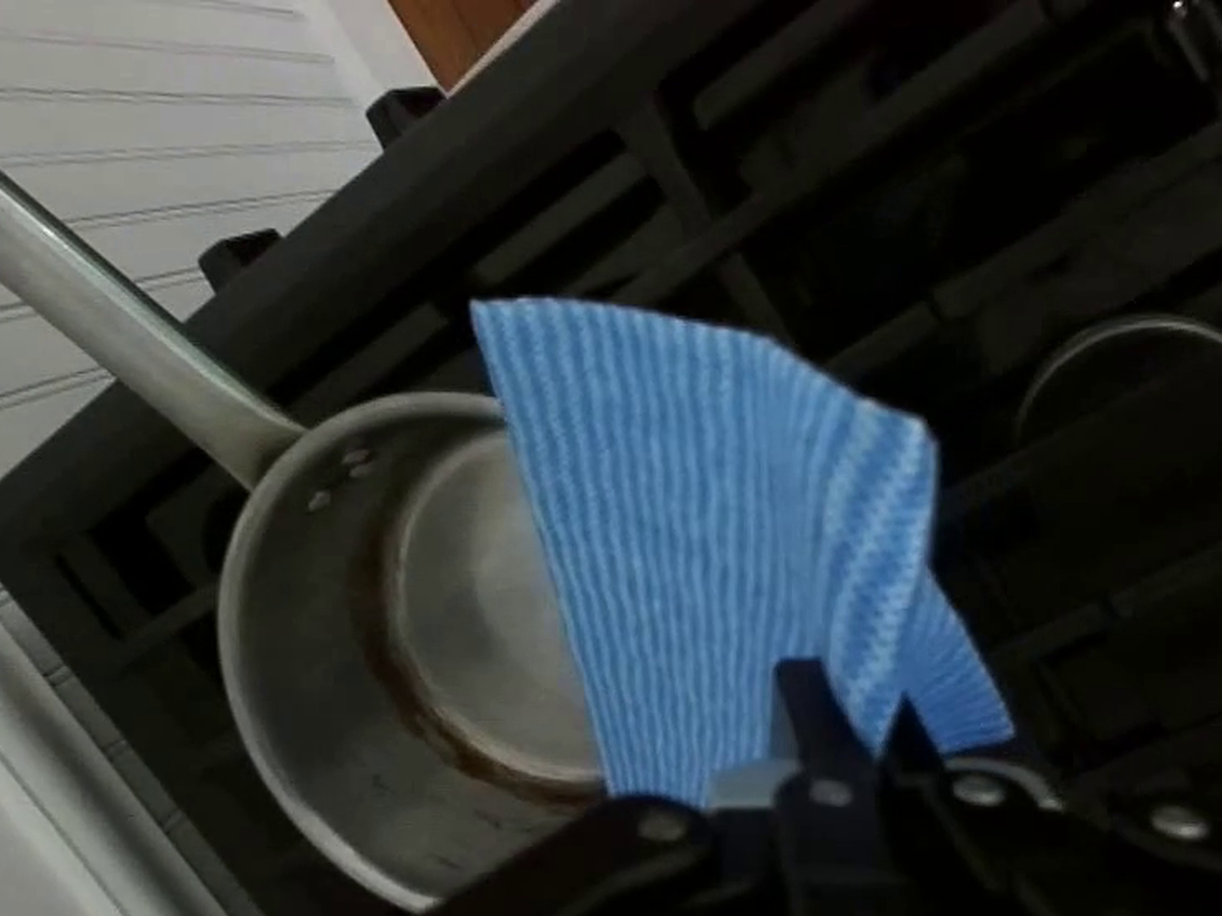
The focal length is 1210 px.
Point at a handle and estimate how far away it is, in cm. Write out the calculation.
Position in the image: (45, 267)
Endpoints: (12, 292), (68, 226)
Apparent size = √((68 − 12)² + (292 − 226)²) = 87 px
True size ≈ 2.3 cm
Depth = focal length × true size ÷ apparent size = 1210 × 2.3 ÷ 87 = 32.0 cm
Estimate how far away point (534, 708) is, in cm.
41.7
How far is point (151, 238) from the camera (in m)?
0.81
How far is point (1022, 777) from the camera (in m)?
0.13
